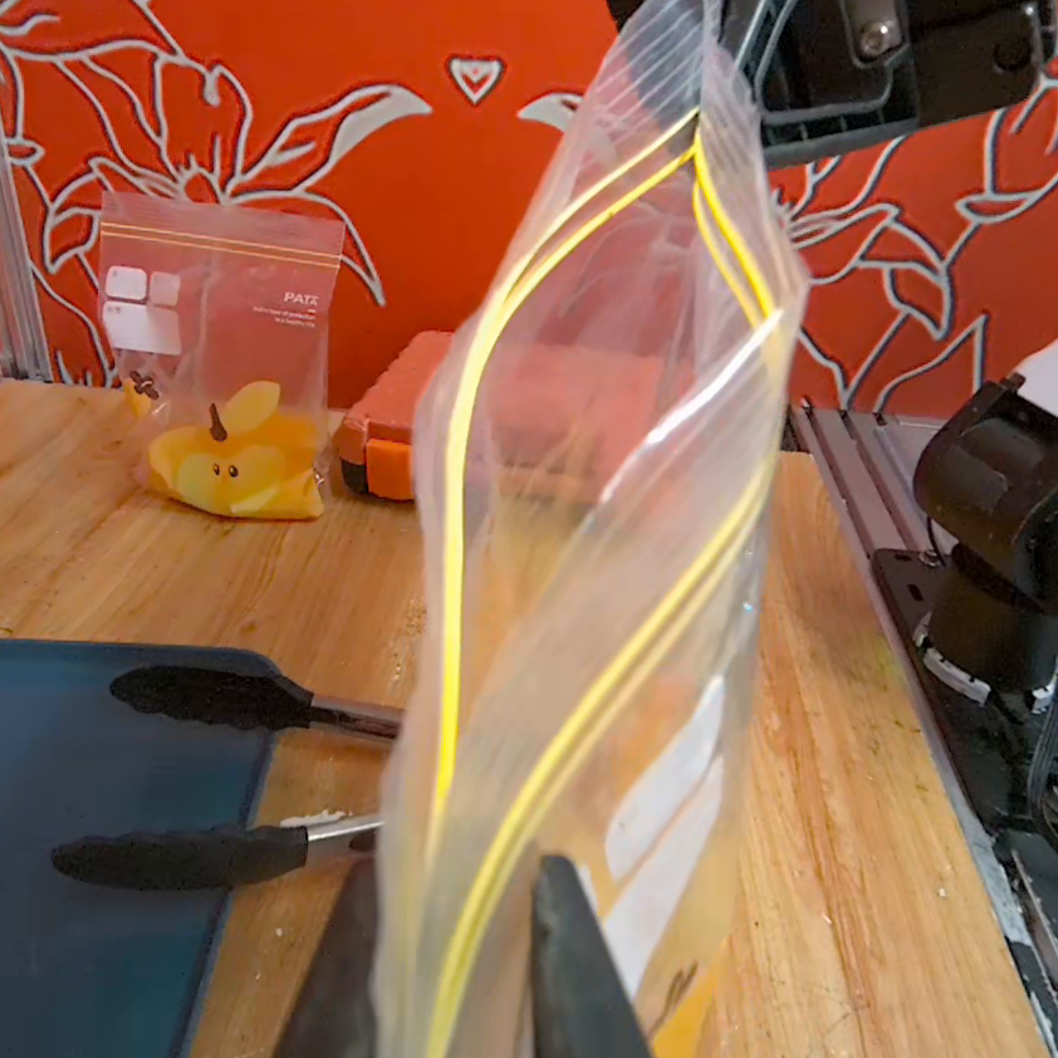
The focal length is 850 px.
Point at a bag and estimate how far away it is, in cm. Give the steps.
Location: (218, 278)
Endpoints: (199, 508), (223, 205)
Size in pixels = sqrt((223 - 199)^2 + (508 - 205)^2) = 304 px
Physical size: about 19.2 cm
Distance from the camera = focal length * physical size / size in pixels = 850 * 19.2 / 304 = 53.7 cm
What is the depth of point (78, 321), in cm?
83.2
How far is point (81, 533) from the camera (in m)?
0.57
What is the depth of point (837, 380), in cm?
75.2
